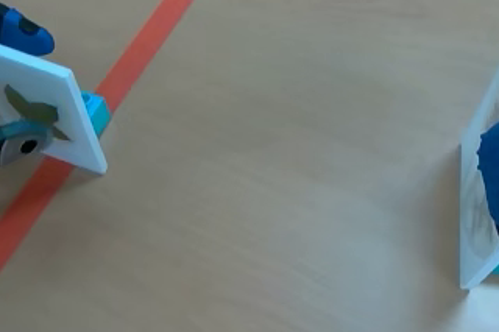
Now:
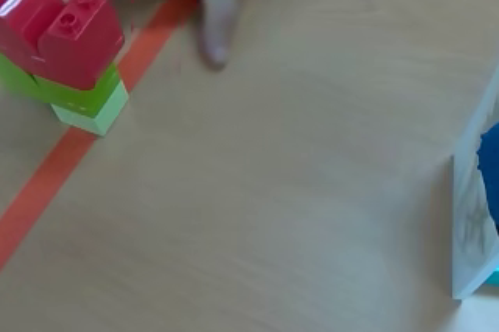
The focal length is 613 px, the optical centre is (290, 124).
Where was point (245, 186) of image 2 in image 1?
[251, 176]
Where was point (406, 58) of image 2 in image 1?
[412, 46]
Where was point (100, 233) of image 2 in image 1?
[106, 224]
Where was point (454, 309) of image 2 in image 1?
[462, 299]
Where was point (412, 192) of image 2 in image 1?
[419, 181]
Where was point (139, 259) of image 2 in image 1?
[145, 250]
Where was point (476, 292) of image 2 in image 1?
[484, 282]
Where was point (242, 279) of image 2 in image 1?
[248, 270]
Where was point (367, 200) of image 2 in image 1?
[373, 189]
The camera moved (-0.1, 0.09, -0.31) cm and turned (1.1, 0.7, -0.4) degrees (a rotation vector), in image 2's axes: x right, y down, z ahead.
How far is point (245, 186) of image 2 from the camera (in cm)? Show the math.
Same point in image 1: (251, 176)
Lens distortion: small
With the camera's turn undone = (251, 176) rotated by (-1.1, -0.7, 0.4) degrees = (243, 188)
Parallax in x = 243 - 245 = -2 px, too small to triangulate
Depth: about 35.9 cm
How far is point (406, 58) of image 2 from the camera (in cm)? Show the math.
Same point in image 1: (412, 46)
Lens distortion: small
With the camera's turn undone = (412, 46) rotated by (-1.1, -0.7, 0.4) degrees = (404, 59)
Parallax in x = 404 - 406 = -2 px, too small to triangulate
Depth: about 40.7 cm
